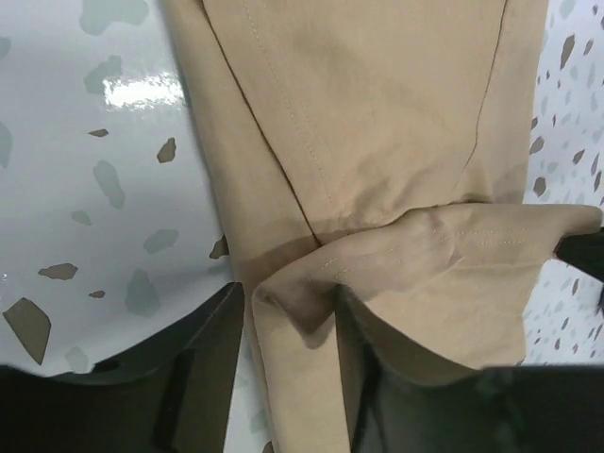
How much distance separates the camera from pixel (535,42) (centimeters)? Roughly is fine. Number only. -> 24
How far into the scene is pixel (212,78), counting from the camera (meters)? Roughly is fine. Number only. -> 0.14
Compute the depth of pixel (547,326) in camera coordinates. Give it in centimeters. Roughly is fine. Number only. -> 39
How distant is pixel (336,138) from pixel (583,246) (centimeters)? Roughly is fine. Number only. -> 16
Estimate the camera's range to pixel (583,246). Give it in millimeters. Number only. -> 212
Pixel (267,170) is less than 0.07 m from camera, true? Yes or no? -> No.
